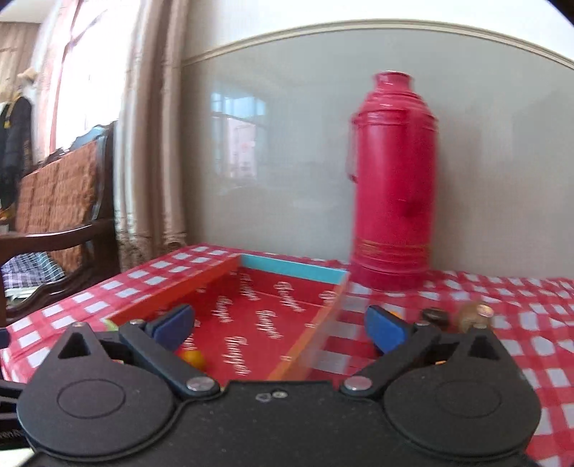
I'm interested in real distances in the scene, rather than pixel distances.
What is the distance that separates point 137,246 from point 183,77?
51.3 cm

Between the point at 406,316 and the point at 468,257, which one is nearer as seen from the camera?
the point at 406,316

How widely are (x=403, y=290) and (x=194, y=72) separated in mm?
764

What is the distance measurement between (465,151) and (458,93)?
0.12 m

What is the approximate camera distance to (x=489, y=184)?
411 mm

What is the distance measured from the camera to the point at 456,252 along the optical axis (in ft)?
1.54

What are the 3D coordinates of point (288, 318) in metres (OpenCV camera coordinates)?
(0.011, 0.094, 0.330)

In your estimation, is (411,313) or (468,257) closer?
(411,313)

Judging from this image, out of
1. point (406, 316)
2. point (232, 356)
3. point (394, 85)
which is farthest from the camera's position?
point (394, 85)

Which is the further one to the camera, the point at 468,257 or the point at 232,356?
the point at 468,257

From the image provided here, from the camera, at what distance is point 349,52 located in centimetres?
46.4

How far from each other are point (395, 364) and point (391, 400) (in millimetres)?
17

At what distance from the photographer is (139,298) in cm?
36.9

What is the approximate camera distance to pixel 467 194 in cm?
43.8

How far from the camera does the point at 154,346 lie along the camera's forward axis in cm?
7.1

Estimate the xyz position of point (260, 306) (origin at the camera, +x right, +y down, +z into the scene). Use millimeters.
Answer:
(-26, 86, 361)

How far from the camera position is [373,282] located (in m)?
0.41

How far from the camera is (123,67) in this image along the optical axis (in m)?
0.54

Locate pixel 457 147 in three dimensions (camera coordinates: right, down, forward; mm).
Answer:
(357, -194, 425)

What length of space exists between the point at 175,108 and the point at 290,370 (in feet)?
2.25

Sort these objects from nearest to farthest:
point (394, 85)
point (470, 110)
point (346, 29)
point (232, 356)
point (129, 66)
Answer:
1. point (232, 356)
2. point (394, 85)
3. point (470, 110)
4. point (346, 29)
5. point (129, 66)

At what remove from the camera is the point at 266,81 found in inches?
21.98

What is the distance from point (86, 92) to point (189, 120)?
1.04m
